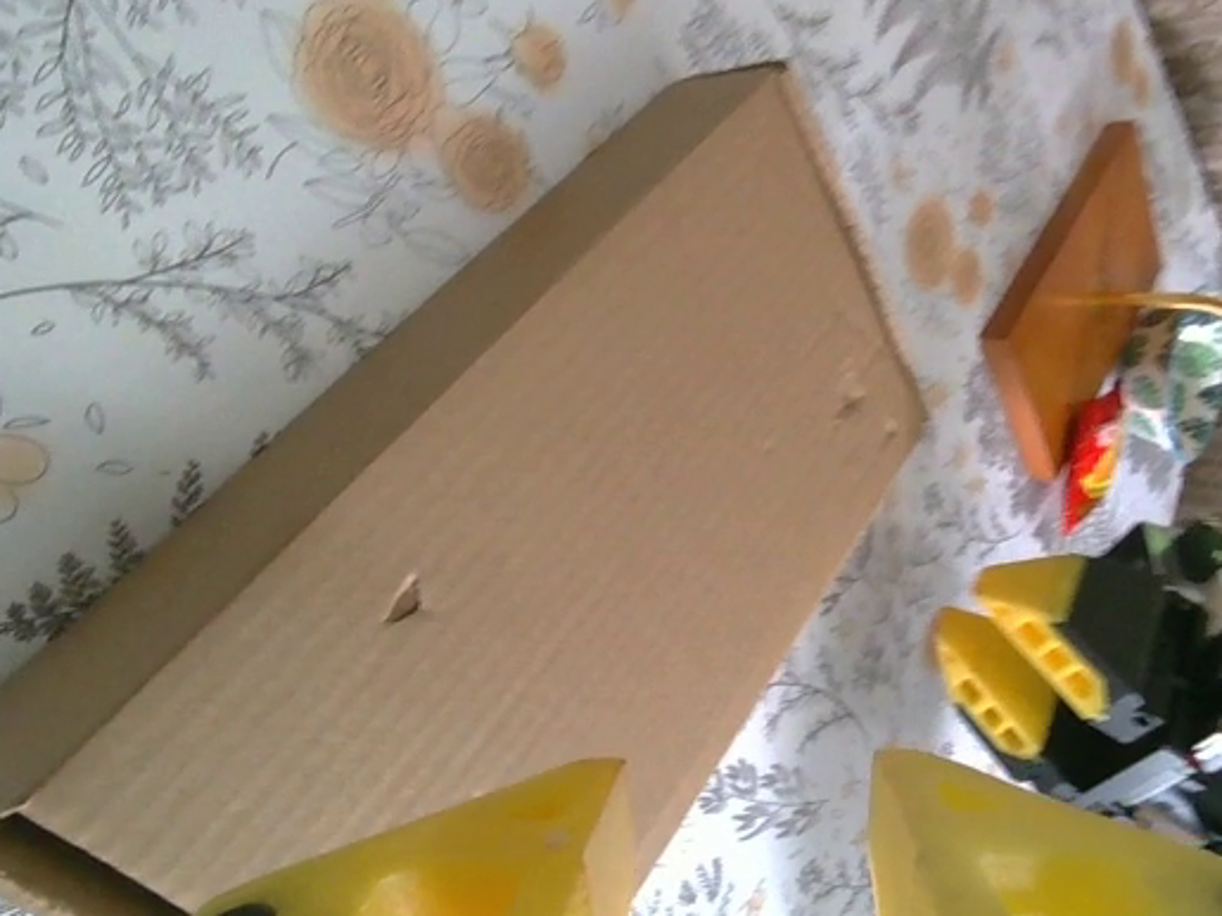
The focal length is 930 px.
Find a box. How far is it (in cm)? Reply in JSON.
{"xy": [546, 542], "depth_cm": 24.2}
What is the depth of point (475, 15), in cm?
26.9
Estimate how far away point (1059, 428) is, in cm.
56.6
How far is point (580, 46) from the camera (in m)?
0.297
